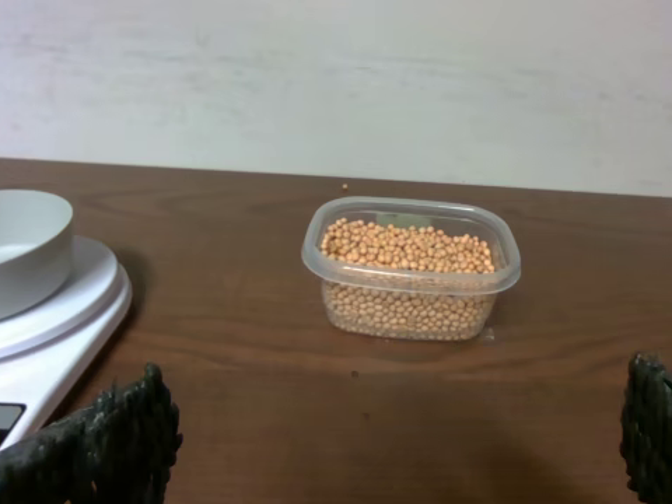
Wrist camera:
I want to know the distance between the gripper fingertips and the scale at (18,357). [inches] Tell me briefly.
Straight-line range from the fingertips to the scale: 12 inches.

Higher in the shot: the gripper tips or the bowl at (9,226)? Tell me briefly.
The bowl at (9,226) is higher in the shot.

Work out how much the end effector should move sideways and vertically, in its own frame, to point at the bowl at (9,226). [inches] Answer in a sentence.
To line the gripper up with the bowl at (9,226) in its own frame, it should move 11 inches left and 2 inches down.

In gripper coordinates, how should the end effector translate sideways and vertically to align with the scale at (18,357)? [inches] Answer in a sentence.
In the gripper frame, pointing the fingers straight at the scale at (18,357) calls for a shift of 9 inches left and 4 inches down.

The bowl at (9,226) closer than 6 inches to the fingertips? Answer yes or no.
No

